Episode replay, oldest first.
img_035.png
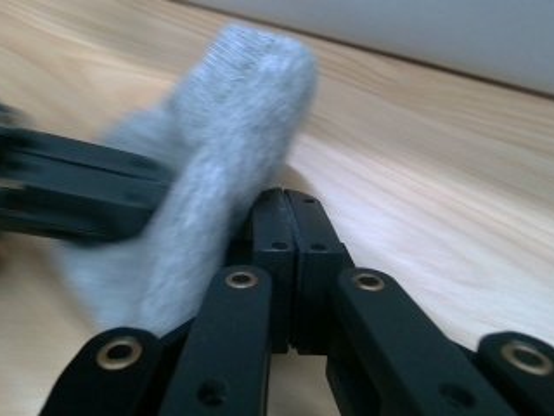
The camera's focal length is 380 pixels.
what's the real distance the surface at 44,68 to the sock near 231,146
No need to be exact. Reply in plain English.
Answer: I get 16 cm.
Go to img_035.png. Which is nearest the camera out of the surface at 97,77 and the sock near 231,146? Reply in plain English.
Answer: The sock near 231,146 is closer.
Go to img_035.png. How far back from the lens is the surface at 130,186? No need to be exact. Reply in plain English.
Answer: Somewhere near 9 cm.
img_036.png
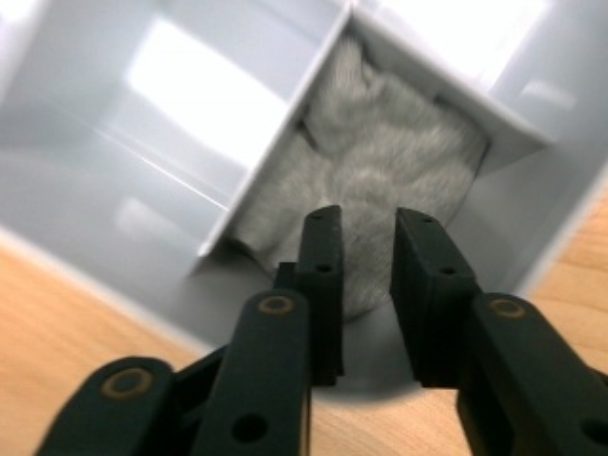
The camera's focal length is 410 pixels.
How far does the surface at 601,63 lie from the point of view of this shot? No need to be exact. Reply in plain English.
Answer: The surface at 601,63 sits about 10 cm away.
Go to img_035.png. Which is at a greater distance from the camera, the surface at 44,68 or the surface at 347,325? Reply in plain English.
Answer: The farther one is the surface at 44,68.
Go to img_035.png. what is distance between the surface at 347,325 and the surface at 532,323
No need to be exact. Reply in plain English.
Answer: My estimate is 6 cm.
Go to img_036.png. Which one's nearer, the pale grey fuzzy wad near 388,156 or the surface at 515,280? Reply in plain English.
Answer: The closer one is the surface at 515,280.
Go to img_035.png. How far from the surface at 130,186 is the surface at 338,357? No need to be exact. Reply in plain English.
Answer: Looks like 6 cm.
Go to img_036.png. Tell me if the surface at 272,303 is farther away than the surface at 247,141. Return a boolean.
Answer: False
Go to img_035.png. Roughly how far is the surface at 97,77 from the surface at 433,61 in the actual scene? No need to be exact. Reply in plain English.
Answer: Estimated: 15 cm.
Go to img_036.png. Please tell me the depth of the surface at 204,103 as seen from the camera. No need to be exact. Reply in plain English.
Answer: 15 cm or so.
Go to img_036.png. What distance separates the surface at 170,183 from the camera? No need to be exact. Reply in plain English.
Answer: 15 cm from the camera.
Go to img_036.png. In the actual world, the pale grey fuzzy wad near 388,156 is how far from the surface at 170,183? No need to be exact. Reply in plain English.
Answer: That's roughly 8 cm.
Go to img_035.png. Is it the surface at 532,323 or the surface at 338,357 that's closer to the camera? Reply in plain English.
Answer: The closer one is the surface at 338,357.
